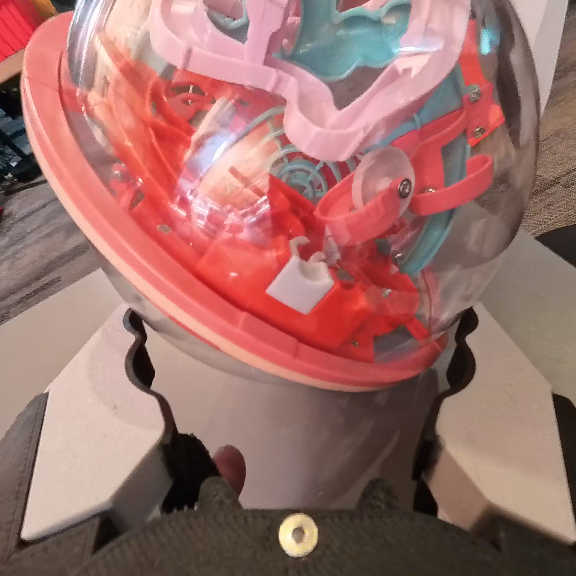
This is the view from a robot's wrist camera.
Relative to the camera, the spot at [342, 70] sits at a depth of 6.7 centimeters.
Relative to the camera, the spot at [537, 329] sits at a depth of 15.5 centimeters.
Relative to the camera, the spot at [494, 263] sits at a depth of 9.7 centimeters.
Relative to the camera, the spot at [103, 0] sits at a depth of 7.6 centimeters.
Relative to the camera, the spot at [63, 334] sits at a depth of 29.3 centimeters.
